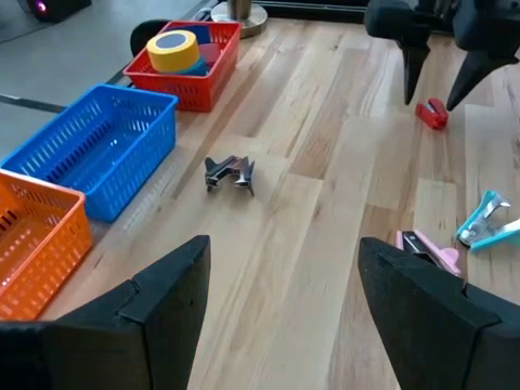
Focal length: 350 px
[INFO] jaw tips to the pink staple remover seen at (412, 239) forward along the gripper's axis: 6 in
[INFO] forward gap from the gripper tips along the gripper's axis to the yellow tape roll: 14 in
[INFO] remaining fingertip advance to the red basket seen at (198, 90): 14 in
[INFO] end effector approach offset of the teal staple remover seen at (480, 233): 7 in
[INFO] L/R of the yellow tape roll w.r.t. gripper: left
[INFO] jaw alignment to the red basket seen at (198, 90): left: 3 in, up: 1 in
[INFO] required lateral move for the pink staple remover seen at (412, 239): right
[INFO] the teal staple remover seen at (480, 233) horizontal side vs hand: right
